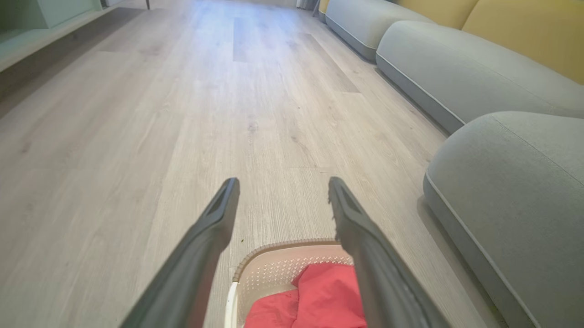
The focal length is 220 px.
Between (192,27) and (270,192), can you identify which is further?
(192,27)

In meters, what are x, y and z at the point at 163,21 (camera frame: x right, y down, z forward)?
(-1.046, -1.129, 1.807)

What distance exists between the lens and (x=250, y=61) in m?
1.45

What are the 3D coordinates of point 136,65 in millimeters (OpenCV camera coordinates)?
(-813, -492, 1166)

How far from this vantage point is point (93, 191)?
59.2cm

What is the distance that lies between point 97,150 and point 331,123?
889mm

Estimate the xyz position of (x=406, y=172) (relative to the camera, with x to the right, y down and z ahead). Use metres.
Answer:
(0.451, 0.059, 0.854)

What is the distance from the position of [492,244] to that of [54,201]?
106.6cm

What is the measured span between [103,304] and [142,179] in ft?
1.07

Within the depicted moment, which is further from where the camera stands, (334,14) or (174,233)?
(334,14)

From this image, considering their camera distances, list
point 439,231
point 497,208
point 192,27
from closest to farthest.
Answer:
point 497,208
point 439,231
point 192,27

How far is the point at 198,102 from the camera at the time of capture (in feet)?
3.26

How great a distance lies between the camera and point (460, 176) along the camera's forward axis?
21.99 inches

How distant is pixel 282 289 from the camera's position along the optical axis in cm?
46.0

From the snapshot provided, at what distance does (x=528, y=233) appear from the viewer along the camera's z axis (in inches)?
16.18

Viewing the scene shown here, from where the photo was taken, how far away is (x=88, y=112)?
822mm

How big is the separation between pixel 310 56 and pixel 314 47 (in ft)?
0.81

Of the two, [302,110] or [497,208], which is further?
[302,110]

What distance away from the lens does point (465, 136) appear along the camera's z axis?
562 mm

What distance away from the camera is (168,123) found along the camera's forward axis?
85.2cm

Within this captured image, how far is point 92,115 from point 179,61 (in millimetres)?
617

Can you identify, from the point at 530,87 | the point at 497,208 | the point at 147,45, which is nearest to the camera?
the point at 497,208

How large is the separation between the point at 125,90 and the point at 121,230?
2.362ft
